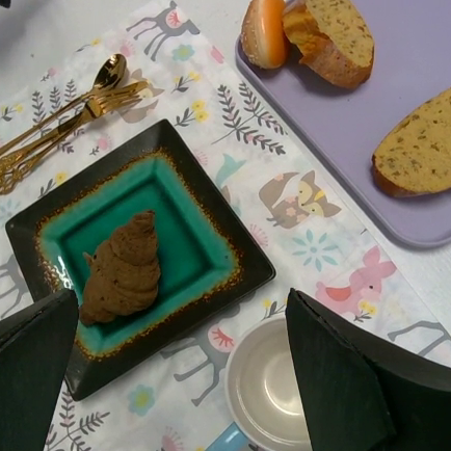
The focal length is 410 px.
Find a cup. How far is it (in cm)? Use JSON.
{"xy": [264, 401], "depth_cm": 26.6}
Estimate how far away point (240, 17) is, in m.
0.47
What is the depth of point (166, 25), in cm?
49.0
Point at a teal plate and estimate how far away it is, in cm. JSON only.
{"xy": [213, 263], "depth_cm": 37.0}
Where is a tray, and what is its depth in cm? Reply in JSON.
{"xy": [434, 43], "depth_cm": 39.6}
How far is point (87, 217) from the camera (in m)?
0.42
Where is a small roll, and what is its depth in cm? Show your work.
Position in the image: (264, 41)
Edge pixels: (241, 33), (284, 33)
Apparent span = 284 - 241 = 43 px
Real span ~ 4.2 cm
Depth = focal length * real span / apparent span = 410 * 4.2 / 43 = 40.0 cm
